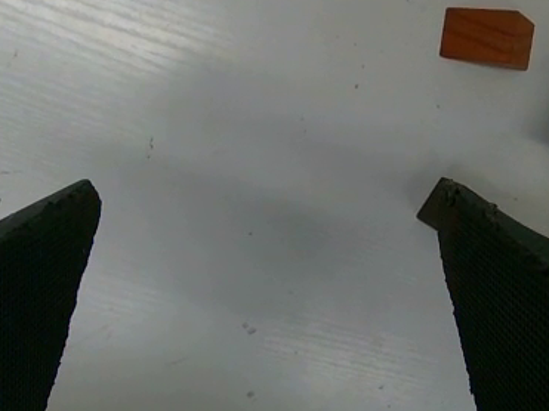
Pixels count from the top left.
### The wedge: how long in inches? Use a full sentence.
The estimated length of the wedge is 2 inches.

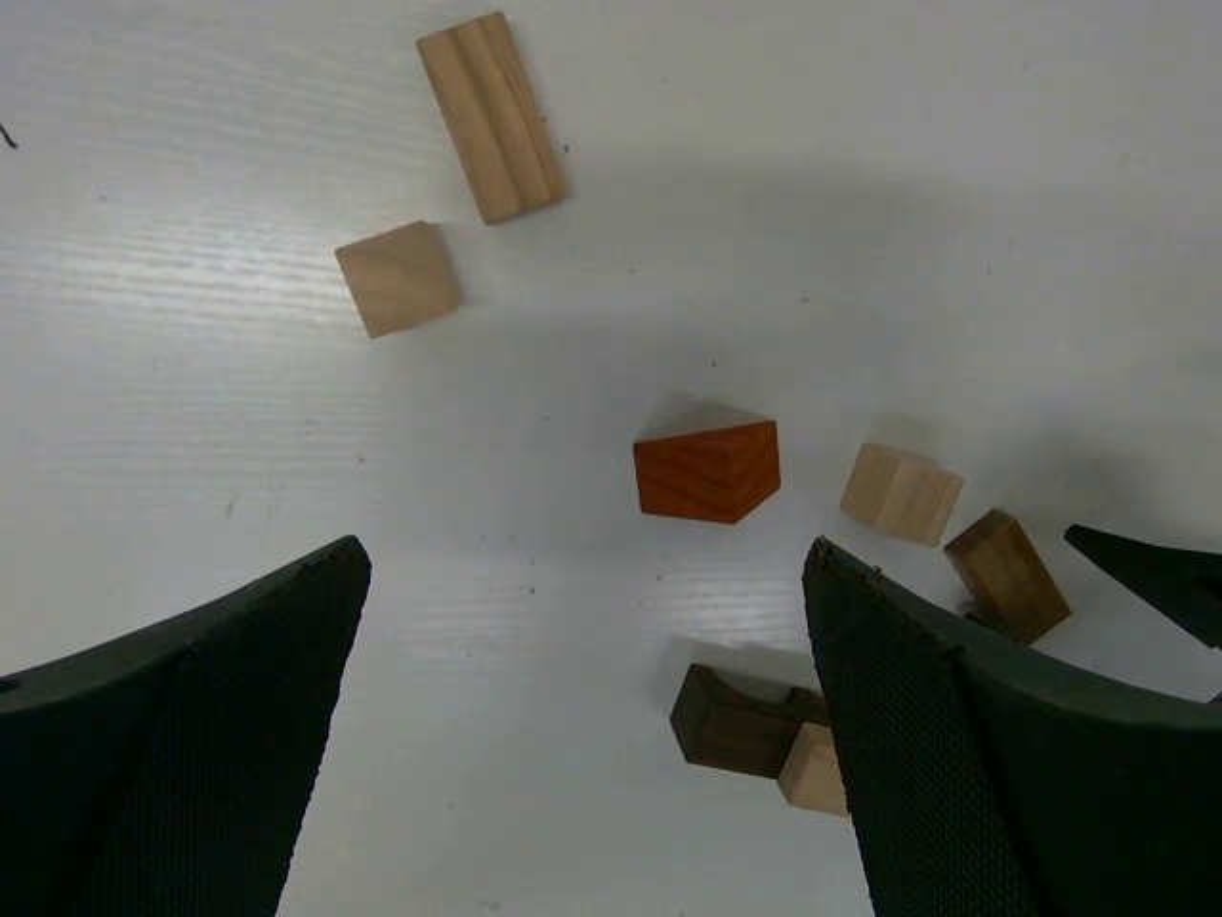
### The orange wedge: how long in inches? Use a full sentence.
The estimated length of the orange wedge is 2 inches.

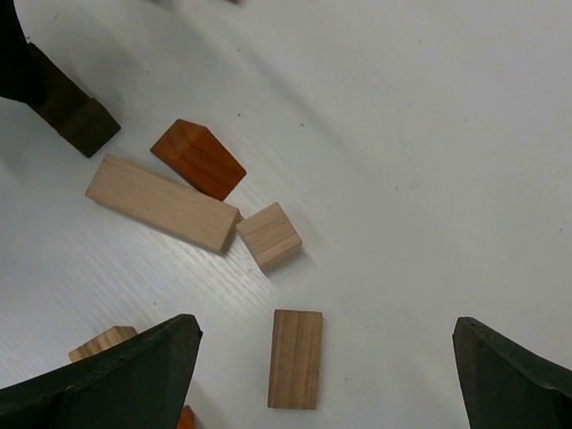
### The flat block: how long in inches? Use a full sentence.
The estimated length of the flat block is 2 inches.

